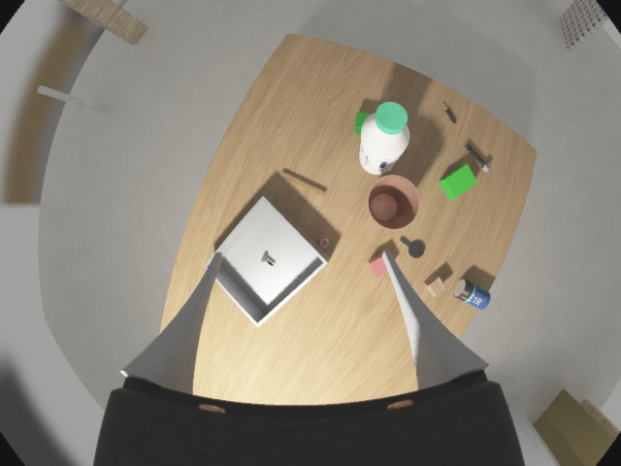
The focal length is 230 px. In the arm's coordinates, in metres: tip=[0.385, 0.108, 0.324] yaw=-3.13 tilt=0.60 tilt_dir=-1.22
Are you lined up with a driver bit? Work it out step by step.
Driver bit: at (303, 183)
Where the gripper would land, going straight down: (338, 230)
Offset right in the image ~ -0.054 m
Offset up in the image ~ 0.072 m
Image right, in the arm's axes = (cos(yaw), sin(yaw)) = (cos(-3.13), sin(-3.13)) = (-1.000, -0.012)
Image up, in the arm's axes = (-sin(yaw), cos(yaw)) = (0.012, -1.000)
Move = offset right * image right + offset up * image up = -0.054 * (-1.000, -0.012) + 0.072 * (0.012, -1.000) = (0.055, -0.071) m
New position = tip + move = (0.385, 0.108) + (0.055, -0.071) = (0.440, 0.037) m
Distance to move = sqrt(0.055**2 + (-0.071)**2) = 0.090 m
Lined up (within 0.02 m)? 0.090 >= 0.02, so no
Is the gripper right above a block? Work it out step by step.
Block: at (360, 120)
Where the gripper would land, going straight down: (338, 230)
Offset right in the image ~ 0.037 m
Offset up in the image ~ 0.165 m
Image right, in the arm's axes = (cos(yaw), sin(yaw)) = (cos(-3.13), sin(-3.13)) = (-1.000, -0.012)
Image up, in the arm's axes = (-sin(yaw), cos(yaw)) = (0.012, -1.000)
Move = offset right * image right + offset up * image up = 0.037 * (-1.000, -0.012) + 0.165 * (0.012, -1.000) = (-0.035, -0.165) m
New position = tip + move = (0.385, 0.108) + (-0.035, -0.165) = (0.350, -0.057) m
Distance to move = sqrt((-0.035)**2 + (-0.165)**2) = 0.169 m
Lined up (within 0.02 m)? 0.169 >= 0.02, so no
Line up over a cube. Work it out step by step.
Cube: at (378, 266)
Where the gripper would land, going straight down: (338, 230)
Offset right in the image ~ 0.060 m
Offset up in the image ~ -0.052 m
Image right, in the arm's axes = (cos(yaw), sin(yaw)) = (cos(-3.13), sin(-3.13)) = (-1.000, -0.012)
Image up, in the arm's axes = (-sin(yaw), cos(yaw)) = (0.012, -1.000)
Move = offset right * image right + offset up * image up = 0.060 * (-1.000, -0.012) + (-0.052) * (0.012, -1.000) = (-0.061, 0.051) m
New position = tip + move = (0.385, 0.108) + (-0.061, 0.051) = (0.324, 0.159) m
Distance to move = sqrt((-0.061)**2 + 0.051**2) = 0.080 m
Lined up before moving (within 0.02 m)? 0.080 >= 0.02, so no
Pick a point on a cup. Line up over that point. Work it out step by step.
Cup: at (393, 203)
Where the gripper would land, going straight down: (338, 230)
Offset right in the image ~ 0.083 m
Offset up in the image ~ 0.041 m
Image right, in the arm's axes = (cos(yaw), sin(yaw)) = (cos(-3.13), sin(-3.13)) = (-1.000, -0.012)
Image up, in the arm's axes = (-sin(yaw), cos(yaw)) = (0.012, -1.000)
Move = offset right * image right + offset up * image up = 0.083 * (-1.000, -0.012) + 0.041 * (0.012, -1.000) = (-0.083, -0.042) m
New position = tip + move = (0.385, 0.108) + (-0.083, -0.042) = (0.302, 0.066) m
Distance to move = sqrt((-0.083)**2 + (-0.042)**2) = 0.093 m
Lined up before moving (within 0.02 m)? 0.093 >= 0.02, so no
